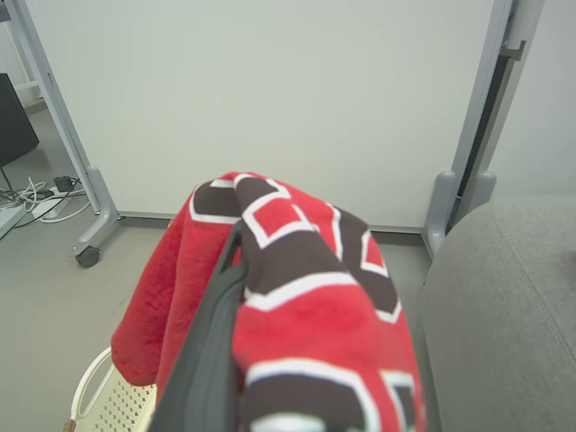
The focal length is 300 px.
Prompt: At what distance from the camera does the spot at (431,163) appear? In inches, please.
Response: 26.7 in from the camera.

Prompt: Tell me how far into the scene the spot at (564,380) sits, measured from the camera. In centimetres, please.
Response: It's roughly 22.8 cm from the lens.

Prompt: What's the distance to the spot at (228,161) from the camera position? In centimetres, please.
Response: Approximately 74.0 cm.

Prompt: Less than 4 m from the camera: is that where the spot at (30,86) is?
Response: yes

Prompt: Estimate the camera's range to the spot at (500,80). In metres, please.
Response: 0.571 m from the camera.

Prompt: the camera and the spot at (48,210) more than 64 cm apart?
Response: yes

